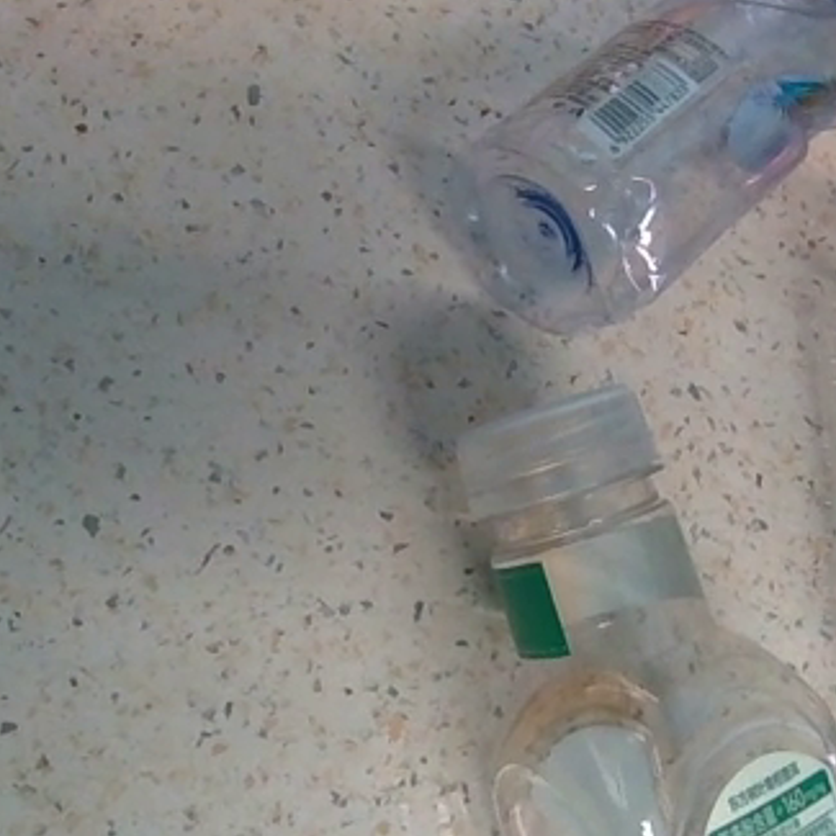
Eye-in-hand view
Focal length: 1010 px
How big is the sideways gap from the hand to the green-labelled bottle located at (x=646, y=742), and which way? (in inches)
right: 1.7 in

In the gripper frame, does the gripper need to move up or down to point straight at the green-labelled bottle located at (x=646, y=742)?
down

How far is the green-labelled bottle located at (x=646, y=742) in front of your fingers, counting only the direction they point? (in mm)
about 58 mm

